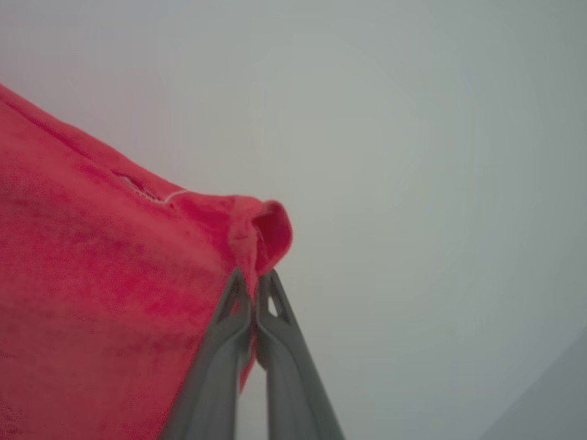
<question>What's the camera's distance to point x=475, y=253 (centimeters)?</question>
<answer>Around 31.9 centimeters.</answer>
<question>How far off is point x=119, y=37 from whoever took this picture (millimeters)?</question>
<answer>Its depth is about 206 millimeters.</answer>
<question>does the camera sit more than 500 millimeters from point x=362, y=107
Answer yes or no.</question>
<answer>No.</answer>
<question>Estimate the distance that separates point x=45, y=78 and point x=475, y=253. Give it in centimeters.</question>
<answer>About 37.6 centimeters apart.</answer>
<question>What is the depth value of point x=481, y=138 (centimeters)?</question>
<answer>Looks like 29.9 centimeters.</answer>
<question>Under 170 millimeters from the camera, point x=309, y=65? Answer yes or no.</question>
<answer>No.</answer>
